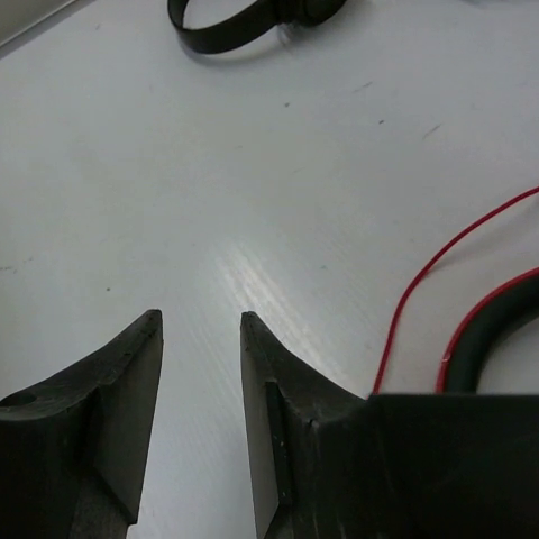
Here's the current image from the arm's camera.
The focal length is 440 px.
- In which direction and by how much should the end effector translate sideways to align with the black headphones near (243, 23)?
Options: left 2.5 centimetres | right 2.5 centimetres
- right 2.5 centimetres
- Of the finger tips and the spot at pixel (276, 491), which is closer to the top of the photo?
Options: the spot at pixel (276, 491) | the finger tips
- the finger tips
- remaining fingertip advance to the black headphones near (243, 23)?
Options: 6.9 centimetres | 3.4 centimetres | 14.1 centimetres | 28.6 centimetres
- 28.6 centimetres
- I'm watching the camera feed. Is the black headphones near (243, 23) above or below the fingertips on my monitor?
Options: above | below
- above
